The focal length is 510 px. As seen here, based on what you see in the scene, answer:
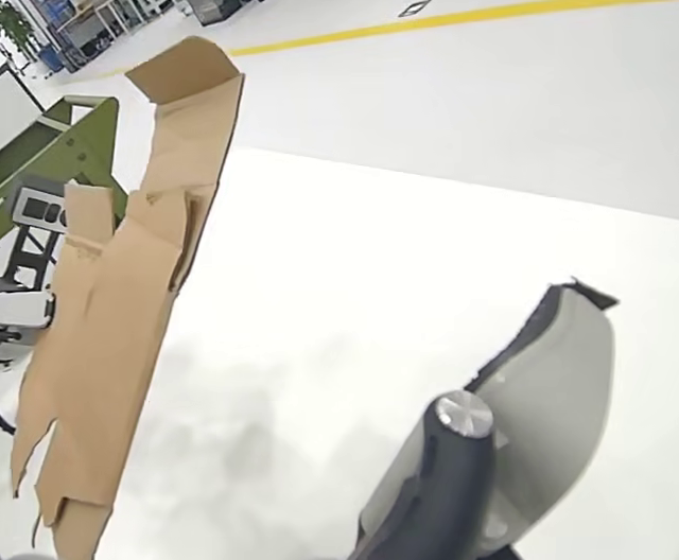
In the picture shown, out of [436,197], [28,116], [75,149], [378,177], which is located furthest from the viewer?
[28,116]

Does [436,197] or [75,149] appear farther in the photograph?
[75,149]

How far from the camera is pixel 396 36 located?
8.350ft

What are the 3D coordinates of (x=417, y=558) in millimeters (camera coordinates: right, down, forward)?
(9, 35, 68)

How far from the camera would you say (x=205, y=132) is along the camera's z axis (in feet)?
0.625

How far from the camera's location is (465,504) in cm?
7.4

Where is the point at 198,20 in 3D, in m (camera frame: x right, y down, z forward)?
(-1.305, -2.408, 4.525)

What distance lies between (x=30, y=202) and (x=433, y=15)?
2561mm

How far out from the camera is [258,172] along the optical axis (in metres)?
0.674

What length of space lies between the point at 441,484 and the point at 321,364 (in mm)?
342

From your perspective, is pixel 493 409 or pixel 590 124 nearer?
pixel 493 409

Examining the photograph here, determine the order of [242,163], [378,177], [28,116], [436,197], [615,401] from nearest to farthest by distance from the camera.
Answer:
[615,401], [436,197], [378,177], [242,163], [28,116]

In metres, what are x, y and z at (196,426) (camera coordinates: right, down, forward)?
(-0.123, 0.128, 0.417)

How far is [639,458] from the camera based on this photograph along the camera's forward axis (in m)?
0.294

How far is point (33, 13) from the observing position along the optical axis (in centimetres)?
485.8

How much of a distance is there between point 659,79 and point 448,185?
53.25 inches

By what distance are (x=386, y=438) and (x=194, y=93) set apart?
0.251m

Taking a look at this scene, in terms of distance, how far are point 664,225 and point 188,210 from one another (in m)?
0.324

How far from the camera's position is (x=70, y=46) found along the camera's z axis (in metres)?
5.131

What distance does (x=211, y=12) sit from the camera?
439.3 cm

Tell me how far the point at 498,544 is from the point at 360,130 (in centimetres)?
207.6

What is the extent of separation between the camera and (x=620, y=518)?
0.279 metres

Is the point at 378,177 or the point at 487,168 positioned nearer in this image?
the point at 378,177
